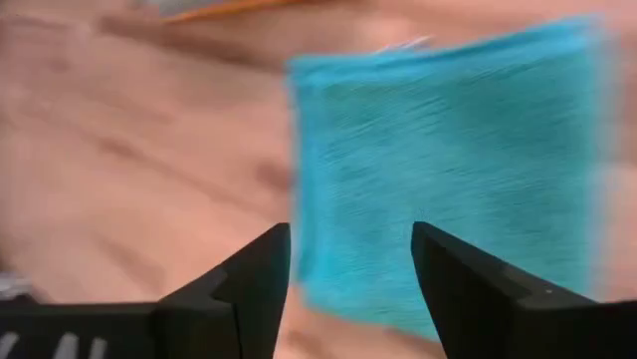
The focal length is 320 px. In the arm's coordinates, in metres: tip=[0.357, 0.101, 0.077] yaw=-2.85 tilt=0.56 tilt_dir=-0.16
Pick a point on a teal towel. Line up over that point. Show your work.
Teal towel: at (452, 141)
Going straight down, the gripper lands at: (415, 197)
Gap right in the picture ≈ 0.018 m
Gap up in the picture ≈ 0.031 m
Picture right, in the arm's axes = (cos(yaw), sin(yaw)) = (cos(-2.85), sin(-2.85)) = (-0.958, -0.287)
Picture up, in the arm's axes = (-sin(yaw), cos(yaw)) = (0.287, -0.958)
Move = gap right * picture right + gap up * picture up = 0.018 * (-0.958, -0.287) + 0.031 * (0.287, -0.958) = (-0.008, -0.035) m
Goal = tip + move = (0.357, 0.101) + (-0.008, -0.035) = (0.349, 0.066) m
Length of the move = sqrt((-0.008)^2 + (-0.035)^2) = 0.036 m
Lined up to begin with (within 0.02 m)? 0.036 >= 0.02, so no
